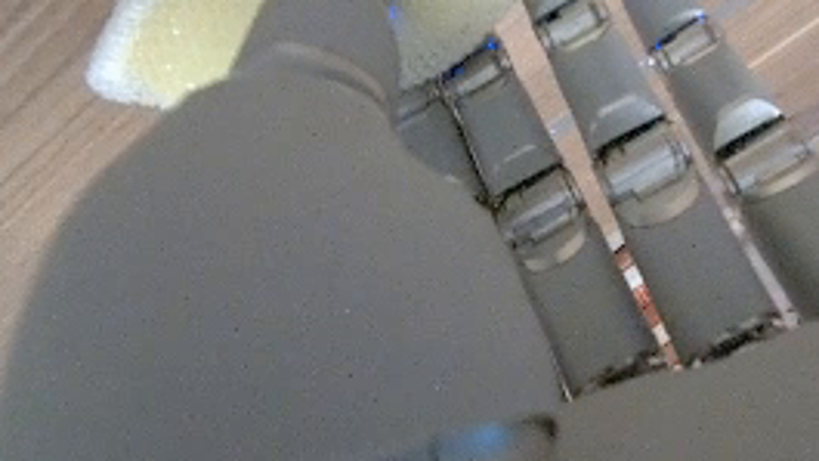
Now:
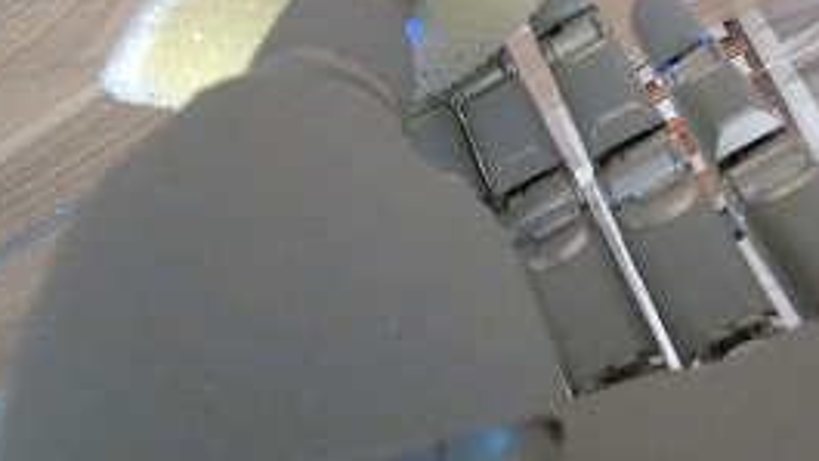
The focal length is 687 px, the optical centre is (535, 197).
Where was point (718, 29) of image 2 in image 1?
hidden
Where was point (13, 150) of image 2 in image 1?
out of view
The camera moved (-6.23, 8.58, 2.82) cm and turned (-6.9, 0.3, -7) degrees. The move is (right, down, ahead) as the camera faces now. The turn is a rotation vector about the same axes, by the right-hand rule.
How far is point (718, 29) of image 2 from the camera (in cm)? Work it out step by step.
Match in image 1: hidden, so can't triangulate
Estimated depth ≈ 57.7 cm
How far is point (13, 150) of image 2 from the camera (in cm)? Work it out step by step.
Match in image 1: out of view, so can't triangulate
Estimated depth ≈ 36.0 cm
